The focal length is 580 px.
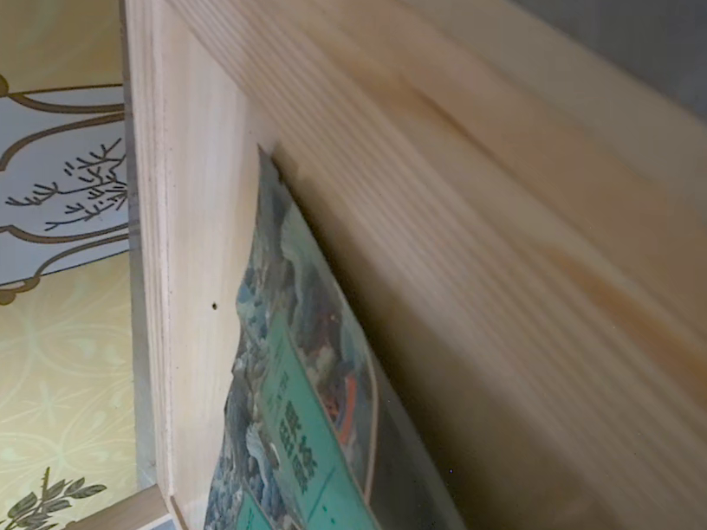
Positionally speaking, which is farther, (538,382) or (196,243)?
(196,243)

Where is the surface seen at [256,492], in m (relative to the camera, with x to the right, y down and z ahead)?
(-0.028, 0.059, 0.159)

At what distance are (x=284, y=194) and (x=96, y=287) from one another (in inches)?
12.93

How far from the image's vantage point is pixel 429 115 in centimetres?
8.0

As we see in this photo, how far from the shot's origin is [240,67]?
114 mm

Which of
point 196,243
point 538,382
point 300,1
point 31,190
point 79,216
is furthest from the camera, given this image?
point 79,216

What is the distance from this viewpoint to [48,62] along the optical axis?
26.8 cm

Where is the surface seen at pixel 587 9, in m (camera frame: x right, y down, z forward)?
(0.029, -0.031, 0.083)

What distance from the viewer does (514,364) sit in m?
0.077

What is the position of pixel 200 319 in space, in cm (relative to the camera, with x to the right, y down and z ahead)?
(-5.0, 1.7, 18.4)

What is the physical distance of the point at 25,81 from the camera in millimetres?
267

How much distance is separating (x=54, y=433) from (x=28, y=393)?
75 millimetres

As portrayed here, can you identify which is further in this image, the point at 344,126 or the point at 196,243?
the point at 196,243

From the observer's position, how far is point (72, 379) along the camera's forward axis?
0.450 m

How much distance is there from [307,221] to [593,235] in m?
0.056

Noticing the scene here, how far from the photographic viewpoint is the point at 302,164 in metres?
0.106

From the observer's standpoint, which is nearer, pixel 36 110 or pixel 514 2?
pixel 514 2

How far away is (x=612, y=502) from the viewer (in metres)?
0.071

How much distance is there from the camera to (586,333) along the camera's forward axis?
6.7 centimetres

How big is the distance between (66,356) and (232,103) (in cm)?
37.4

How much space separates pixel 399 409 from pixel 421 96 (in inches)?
1.74

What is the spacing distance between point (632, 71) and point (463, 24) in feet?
0.071

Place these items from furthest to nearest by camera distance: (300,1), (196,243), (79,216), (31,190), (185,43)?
(79,216) > (31,190) > (196,243) > (185,43) > (300,1)
